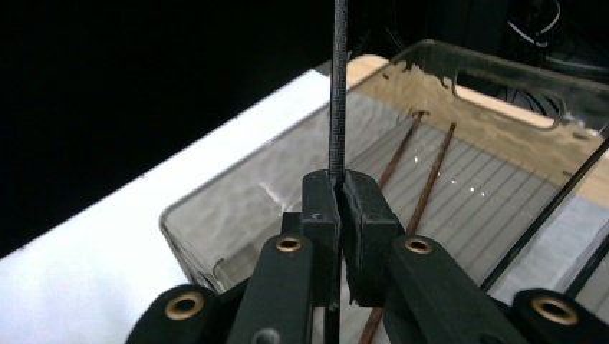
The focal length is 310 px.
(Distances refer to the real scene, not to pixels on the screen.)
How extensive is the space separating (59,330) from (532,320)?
0.312m

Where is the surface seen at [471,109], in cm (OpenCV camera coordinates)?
(15.0, -5.6, 27.8)

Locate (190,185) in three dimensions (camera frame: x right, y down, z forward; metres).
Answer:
(-0.117, 0.014, 0.319)

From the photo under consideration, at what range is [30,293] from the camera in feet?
0.883

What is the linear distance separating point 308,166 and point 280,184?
0.028 meters

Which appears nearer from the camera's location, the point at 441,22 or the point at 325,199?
the point at 325,199

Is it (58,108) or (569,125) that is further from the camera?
(58,108)

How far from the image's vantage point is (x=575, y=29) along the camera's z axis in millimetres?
1242

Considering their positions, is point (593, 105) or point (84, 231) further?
point (84, 231)

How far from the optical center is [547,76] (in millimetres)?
212

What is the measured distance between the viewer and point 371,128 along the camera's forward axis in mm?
290

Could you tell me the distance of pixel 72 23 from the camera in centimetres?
49.6

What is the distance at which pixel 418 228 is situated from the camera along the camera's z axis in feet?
0.775

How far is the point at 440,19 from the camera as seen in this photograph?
1128mm

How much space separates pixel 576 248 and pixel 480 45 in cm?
108.3

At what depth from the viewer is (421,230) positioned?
0.769 feet

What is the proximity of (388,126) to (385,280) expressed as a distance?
25.0cm
